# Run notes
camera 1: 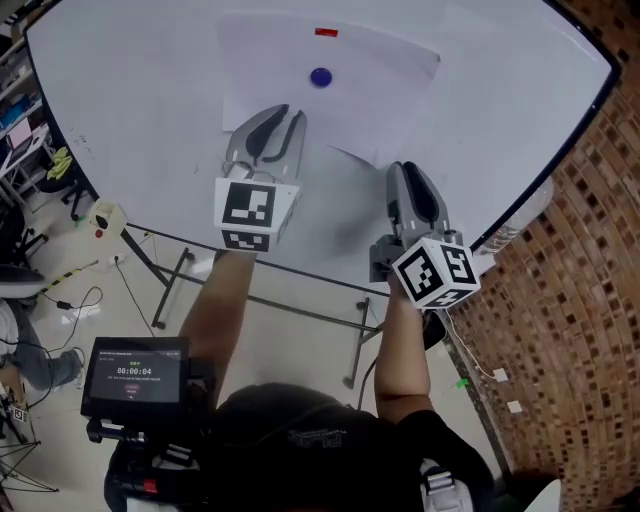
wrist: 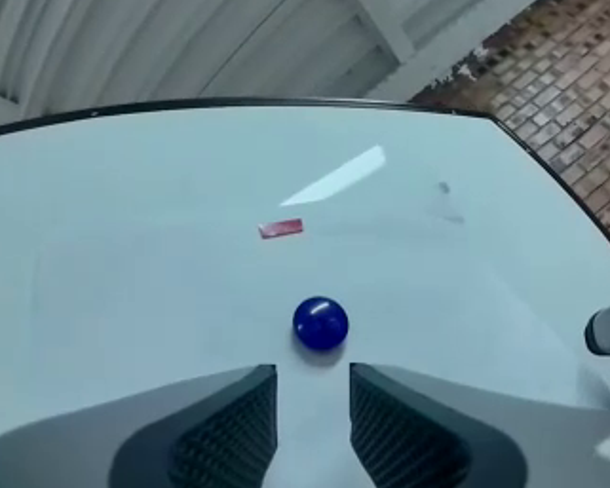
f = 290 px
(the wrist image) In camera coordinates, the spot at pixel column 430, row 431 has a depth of 6.3 cm.
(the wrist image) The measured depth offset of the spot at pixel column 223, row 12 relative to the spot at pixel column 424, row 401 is 95.2 cm.
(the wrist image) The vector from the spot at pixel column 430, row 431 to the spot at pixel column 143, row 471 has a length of 6.7 cm.
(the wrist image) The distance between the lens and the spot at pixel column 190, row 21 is 101.9 cm.
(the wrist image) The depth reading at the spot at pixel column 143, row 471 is 4.7 cm.
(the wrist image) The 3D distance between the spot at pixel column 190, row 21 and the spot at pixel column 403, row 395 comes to 149.0 cm.
